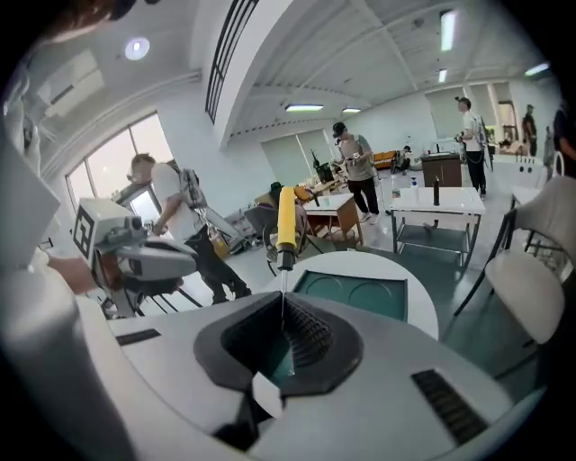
What's the distance to the spot at pixel (386, 295) from the camera position?
(1) 44 cm
(2) 21 cm
Answer: 2
What's the depth to the box @ (360, 293)?
(1) 24 cm
(2) 43 cm
Answer: 1
Distance, the box @ (360, 293) to the screwdriver @ (284, 221)?
(1) 51 cm
(2) 111 cm
(3) 23 cm
Answer: 3
How far is the spot at pixel (348, 208) from where the picture was taken?
(1) 75 cm
(2) 150 cm
(3) 301 cm
Answer: 2
is the screwdriver @ (284, 221) nearer to camera compared to the spot at pixel (231, 190)
(1) No
(2) Yes
Answer: 2
Q: distance between the spot at pixel (382, 319) and the spot at pixel (185, 272)?
(1) 20 cm
(2) 65 cm
(3) 36 cm
Answer: 1
